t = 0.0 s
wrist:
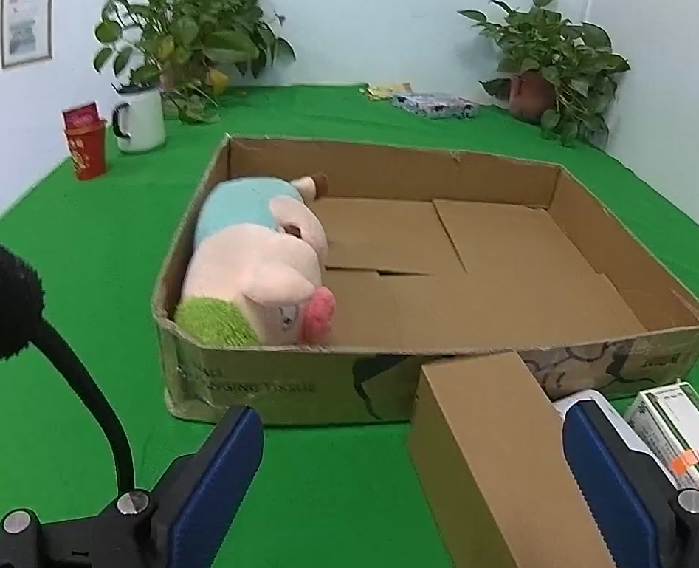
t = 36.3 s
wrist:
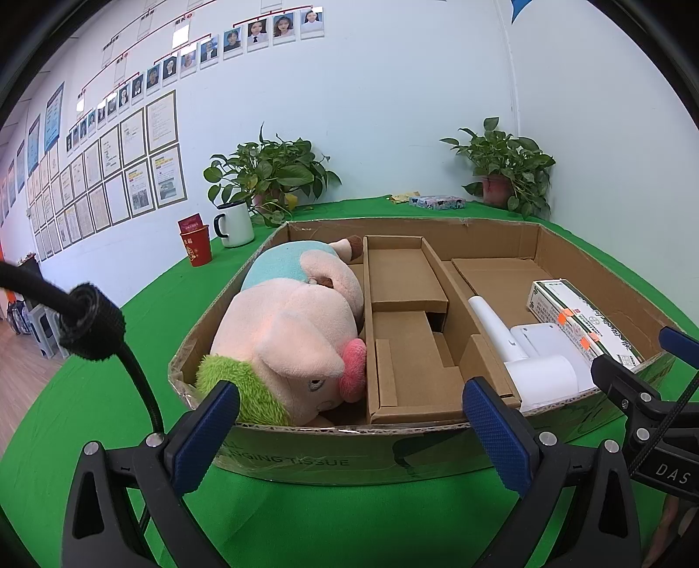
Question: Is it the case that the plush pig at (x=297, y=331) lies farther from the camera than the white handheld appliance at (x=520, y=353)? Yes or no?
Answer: No.

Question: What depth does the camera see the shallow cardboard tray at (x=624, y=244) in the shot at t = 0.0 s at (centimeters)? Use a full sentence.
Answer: The estimated depth of the shallow cardboard tray at (x=624, y=244) in the shot at t = 0.0 s from the camera is 41.3 cm.

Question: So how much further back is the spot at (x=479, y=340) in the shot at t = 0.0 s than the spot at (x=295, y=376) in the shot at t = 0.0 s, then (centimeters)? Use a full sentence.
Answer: Seen from the camera, the spot at (x=479, y=340) in the shot at t = 0.0 s lies further off than the spot at (x=295, y=376) in the shot at t = 0.0 s by about 10.7 cm.

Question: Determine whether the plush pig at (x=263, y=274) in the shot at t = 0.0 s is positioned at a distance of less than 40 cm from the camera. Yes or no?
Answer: Yes.

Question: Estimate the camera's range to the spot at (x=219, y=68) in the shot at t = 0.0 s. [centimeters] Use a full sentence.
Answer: The estimated depth of the spot at (x=219, y=68) in the shot at t = 0.0 s from the camera is 106.0 cm.

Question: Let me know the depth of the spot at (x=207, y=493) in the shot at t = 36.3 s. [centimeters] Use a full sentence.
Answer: The scene depth at the spot at (x=207, y=493) in the shot at t = 36.3 s is 12.5 cm.

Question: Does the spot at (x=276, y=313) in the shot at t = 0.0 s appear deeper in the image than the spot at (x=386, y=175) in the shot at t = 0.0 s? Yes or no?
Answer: No.

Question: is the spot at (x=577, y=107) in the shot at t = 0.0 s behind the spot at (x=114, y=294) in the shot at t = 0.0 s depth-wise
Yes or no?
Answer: Yes.

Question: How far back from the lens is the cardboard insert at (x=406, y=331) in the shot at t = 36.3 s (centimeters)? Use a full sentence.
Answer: Along the camera's viewing axis, the cardboard insert at (x=406, y=331) in the shot at t = 36.3 s is 20.0 cm out.

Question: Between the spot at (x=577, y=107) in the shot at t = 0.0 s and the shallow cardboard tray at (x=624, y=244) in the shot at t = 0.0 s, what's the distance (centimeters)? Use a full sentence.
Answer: The shallow cardboard tray at (x=624, y=244) in the shot at t = 0.0 s lies at a distance from the spot at (x=577, y=107) in the shot at t = 0.0 s of about 69.9 cm.

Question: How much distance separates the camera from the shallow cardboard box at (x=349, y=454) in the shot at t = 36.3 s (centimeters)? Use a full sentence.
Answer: Judging by eye, the shallow cardboard box at (x=349, y=454) in the shot at t = 36.3 s is 10.9 cm from the camera.

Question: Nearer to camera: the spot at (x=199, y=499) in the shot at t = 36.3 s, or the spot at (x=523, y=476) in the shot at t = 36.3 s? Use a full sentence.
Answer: Looking at the spot at (x=199, y=499) in the shot at t = 36.3 s and the spot at (x=523, y=476) in the shot at t = 36.3 s, the camera sits closer to the spot at (x=523, y=476) in the shot at t = 36.3 s.

